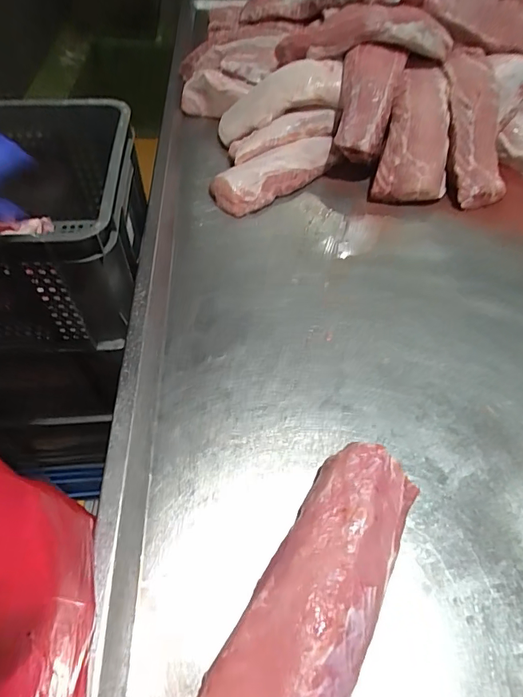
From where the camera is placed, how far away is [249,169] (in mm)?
883

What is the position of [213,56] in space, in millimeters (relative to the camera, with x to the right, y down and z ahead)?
(-115, -696, 1052)

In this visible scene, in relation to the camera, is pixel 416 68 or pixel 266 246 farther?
pixel 416 68

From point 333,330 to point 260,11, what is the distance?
905 mm

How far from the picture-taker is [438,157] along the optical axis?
91.4 cm

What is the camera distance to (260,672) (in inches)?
15.11

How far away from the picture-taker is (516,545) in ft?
1.670

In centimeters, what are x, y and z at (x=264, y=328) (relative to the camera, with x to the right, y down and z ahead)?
(0.5, -3.1, 69.6)

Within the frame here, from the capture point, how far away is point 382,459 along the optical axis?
513 mm

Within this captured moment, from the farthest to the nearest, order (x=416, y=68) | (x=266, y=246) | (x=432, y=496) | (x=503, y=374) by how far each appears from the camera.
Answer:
(x=416, y=68), (x=266, y=246), (x=503, y=374), (x=432, y=496)

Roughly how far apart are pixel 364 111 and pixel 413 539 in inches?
31.64

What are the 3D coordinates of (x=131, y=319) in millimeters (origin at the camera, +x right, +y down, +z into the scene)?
(-193, -43, 654)

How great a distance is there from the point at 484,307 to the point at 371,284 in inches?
7.49

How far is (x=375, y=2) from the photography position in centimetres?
101.2

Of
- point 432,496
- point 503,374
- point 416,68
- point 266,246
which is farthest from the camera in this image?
point 416,68

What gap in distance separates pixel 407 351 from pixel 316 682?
449mm

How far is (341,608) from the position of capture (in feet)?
1.339

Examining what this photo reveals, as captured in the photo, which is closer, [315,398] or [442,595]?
[442,595]

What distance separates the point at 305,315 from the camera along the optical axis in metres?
0.724

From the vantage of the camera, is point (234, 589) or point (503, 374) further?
point (503, 374)

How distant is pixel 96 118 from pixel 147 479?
1.991 ft

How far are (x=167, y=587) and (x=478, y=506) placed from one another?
0.375 metres

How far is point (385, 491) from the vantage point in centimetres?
49.5
